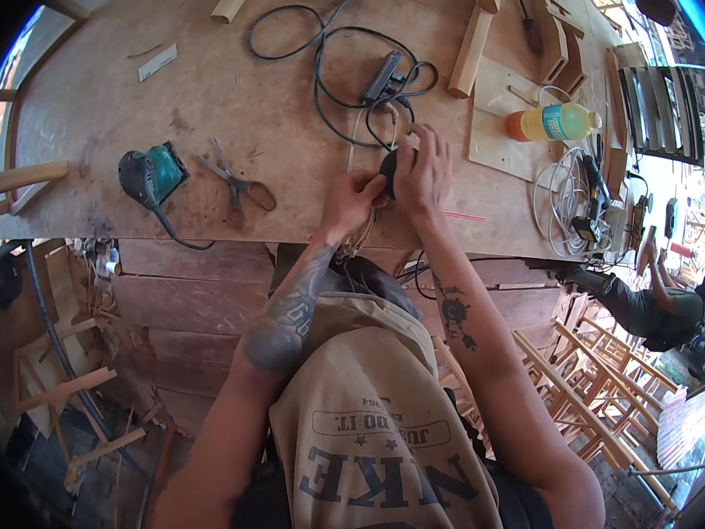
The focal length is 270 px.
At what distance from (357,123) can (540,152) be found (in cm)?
48.8

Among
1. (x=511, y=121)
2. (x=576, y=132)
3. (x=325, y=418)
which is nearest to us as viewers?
(x=325, y=418)

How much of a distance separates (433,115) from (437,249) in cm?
31.5

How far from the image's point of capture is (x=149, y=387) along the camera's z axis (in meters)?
1.398

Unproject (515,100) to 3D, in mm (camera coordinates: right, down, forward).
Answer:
(398, -409, 489)

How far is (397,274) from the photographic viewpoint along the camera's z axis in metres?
1.376

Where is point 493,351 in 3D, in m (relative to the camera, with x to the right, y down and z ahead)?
(0.189, 0.120, 0.318)

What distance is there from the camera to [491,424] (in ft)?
0.901

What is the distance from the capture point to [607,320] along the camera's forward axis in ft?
6.133

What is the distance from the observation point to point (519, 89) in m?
0.479

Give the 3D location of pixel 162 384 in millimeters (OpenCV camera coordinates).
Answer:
(-1353, 837, 1419)

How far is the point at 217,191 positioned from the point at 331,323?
0.337m

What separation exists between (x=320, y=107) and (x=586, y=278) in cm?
94.4

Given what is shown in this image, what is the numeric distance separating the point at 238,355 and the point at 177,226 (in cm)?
32.1

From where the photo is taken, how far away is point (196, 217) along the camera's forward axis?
0.479 m

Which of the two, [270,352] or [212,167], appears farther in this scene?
[212,167]

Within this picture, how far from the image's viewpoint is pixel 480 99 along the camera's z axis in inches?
19.06

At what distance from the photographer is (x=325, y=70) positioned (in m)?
0.428

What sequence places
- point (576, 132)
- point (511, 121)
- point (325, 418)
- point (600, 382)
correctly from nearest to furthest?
point (325, 418) < point (576, 132) < point (511, 121) < point (600, 382)

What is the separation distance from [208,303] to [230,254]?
0.318 metres

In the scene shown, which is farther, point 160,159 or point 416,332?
point 416,332

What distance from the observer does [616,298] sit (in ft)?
3.188

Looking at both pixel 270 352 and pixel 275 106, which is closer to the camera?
pixel 270 352
